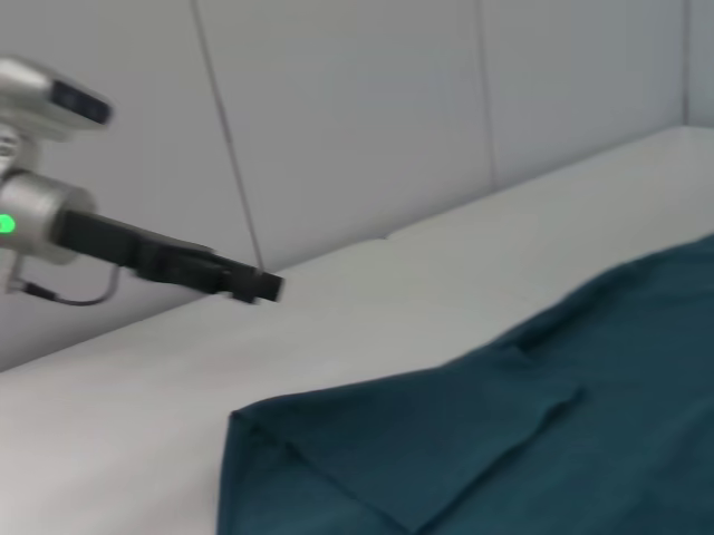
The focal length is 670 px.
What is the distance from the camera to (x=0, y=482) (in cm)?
56.3

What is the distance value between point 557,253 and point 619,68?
1.563 ft

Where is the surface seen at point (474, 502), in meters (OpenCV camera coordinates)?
(0.069, 0.146, 0.426)

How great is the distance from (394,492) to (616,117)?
891 mm

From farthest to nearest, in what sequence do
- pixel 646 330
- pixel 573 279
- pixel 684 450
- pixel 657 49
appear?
pixel 657 49, pixel 573 279, pixel 646 330, pixel 684 450

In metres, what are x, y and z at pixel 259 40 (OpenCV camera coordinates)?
(-0.122, -0.269, 0.797)

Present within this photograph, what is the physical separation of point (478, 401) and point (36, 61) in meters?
0.55

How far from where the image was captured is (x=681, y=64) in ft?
3.83

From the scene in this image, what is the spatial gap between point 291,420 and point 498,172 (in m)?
0.64

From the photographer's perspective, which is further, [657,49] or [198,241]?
[657,49]

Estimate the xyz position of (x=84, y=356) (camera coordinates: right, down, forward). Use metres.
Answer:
(-0.313, 0.097, 0.763)

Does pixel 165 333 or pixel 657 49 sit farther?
pixel 657 49

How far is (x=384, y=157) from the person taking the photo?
0.93 meters

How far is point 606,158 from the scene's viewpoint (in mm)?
1110

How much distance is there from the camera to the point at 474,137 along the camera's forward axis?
998 millimetres

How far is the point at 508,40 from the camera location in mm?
971

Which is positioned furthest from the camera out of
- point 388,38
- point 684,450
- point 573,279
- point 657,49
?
point 657,49

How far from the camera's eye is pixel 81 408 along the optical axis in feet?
2.14

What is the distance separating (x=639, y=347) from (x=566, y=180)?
531 millimetres

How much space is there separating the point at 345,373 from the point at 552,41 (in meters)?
0.66

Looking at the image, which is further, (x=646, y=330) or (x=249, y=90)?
(x=249, y=90)

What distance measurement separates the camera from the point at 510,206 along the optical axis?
977 mm

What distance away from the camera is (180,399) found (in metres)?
0.63
